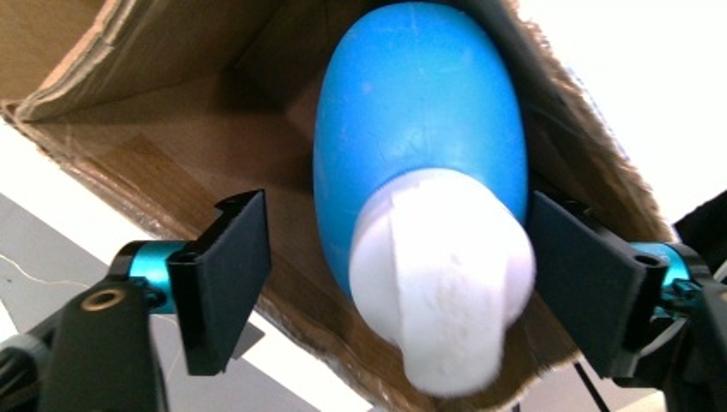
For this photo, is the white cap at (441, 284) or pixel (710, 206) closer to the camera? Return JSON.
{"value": "white cap at (441, 284)"}
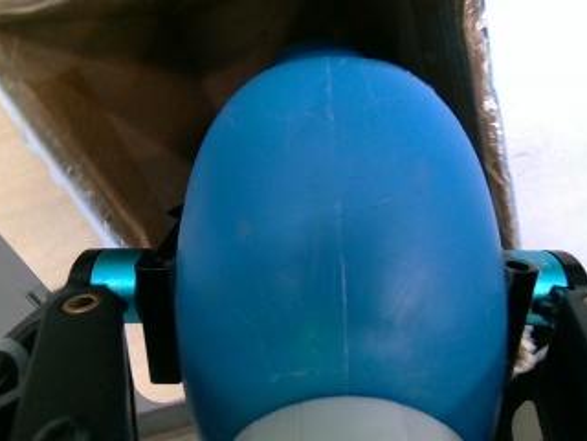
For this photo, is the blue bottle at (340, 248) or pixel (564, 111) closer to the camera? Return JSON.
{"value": "blue bottle at (340, 248)"}
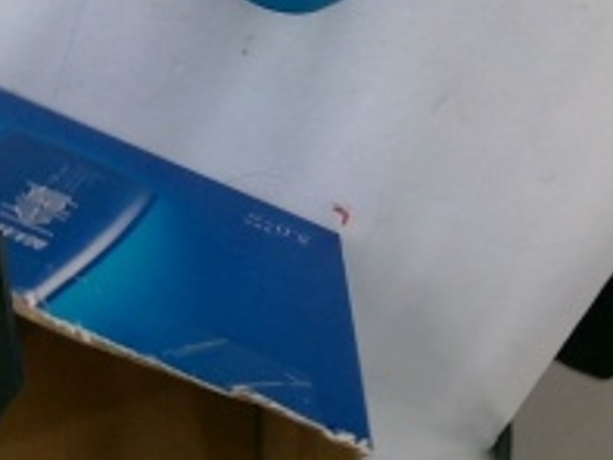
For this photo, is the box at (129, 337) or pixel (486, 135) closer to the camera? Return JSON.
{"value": "box at (129, 337)"}
